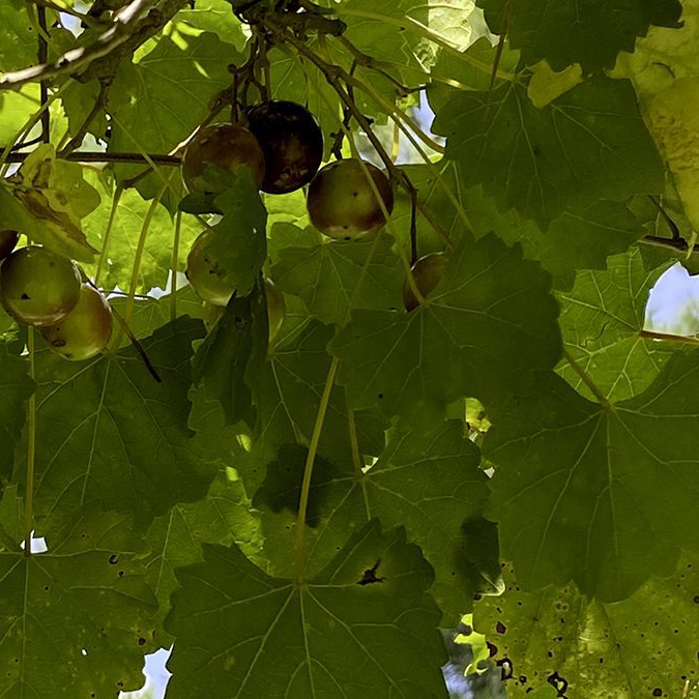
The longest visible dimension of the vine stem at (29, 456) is 7 centimeters.
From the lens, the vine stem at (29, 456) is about 54 centimeters away.
